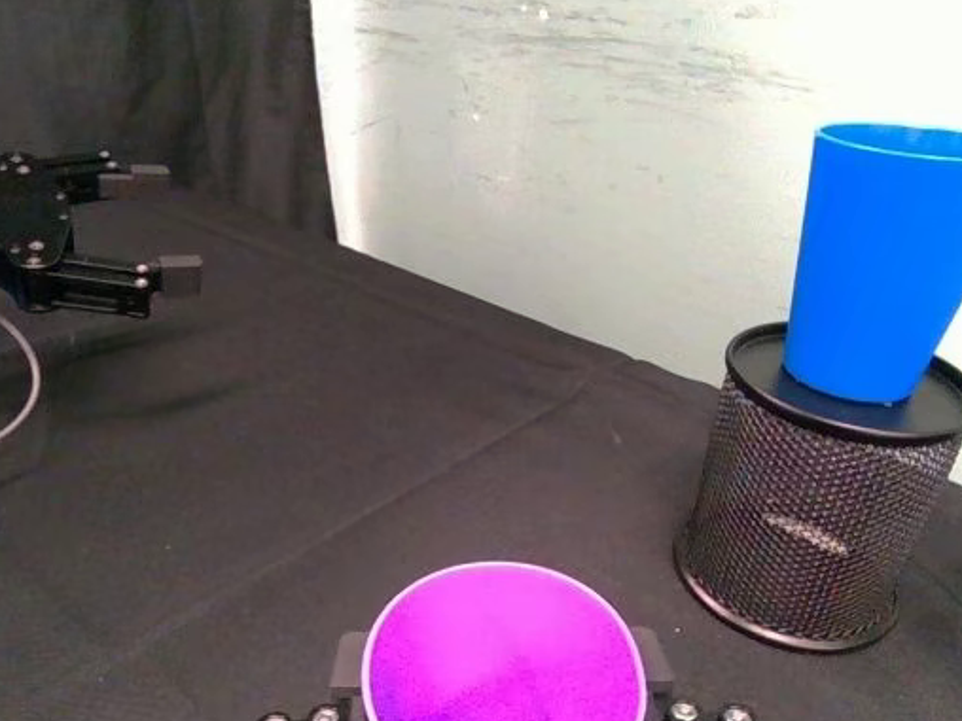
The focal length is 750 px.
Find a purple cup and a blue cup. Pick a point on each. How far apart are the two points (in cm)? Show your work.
Purple cup: at (502, 672), depth ~ 16.7 cm
Blue cup: at (909, 205), depth ~ 21.0 cm
Gap in the image plane ~ 16.7 cm
Depth gap = 21.0 - 16.7 = 4.3 cm
Straight-line distance = sqrt(gap in the image plane**2 + depth gap**2) = sqrt(16.7**2 + 4.3**2) = 17.2 cm
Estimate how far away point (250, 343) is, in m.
0.49
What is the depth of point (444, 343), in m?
0.50
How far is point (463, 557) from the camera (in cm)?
31.7
